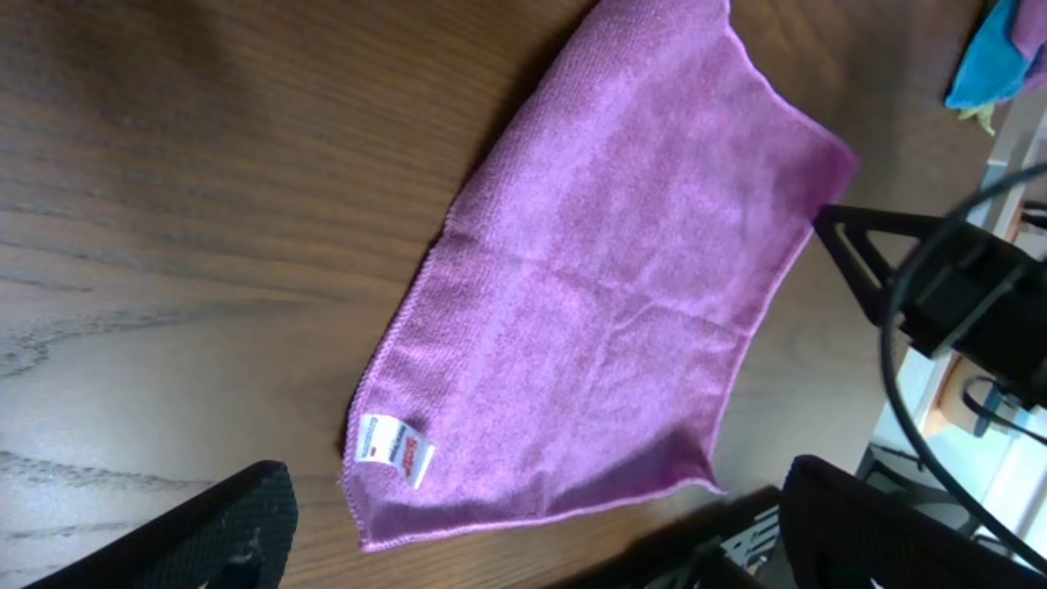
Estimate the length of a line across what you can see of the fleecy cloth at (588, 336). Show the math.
True size ≈ 29.6 cm
Opposite edges: (493, 527), (737, 40)
Size in the image = √((737 - 493)² + (527 - 40)²) = 545 px
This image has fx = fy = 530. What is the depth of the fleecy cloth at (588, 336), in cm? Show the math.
Distance = focal length · true size / size in the image = 530 · 29.6 / 545 = 28.8 cm
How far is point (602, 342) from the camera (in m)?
0.306
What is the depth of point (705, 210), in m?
0.329
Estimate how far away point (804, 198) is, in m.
0.404
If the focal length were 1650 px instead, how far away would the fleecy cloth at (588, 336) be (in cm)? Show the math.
Distance = focal length · true size / size in the image = 1650 · 29.6 / 545 = 89.6 cm
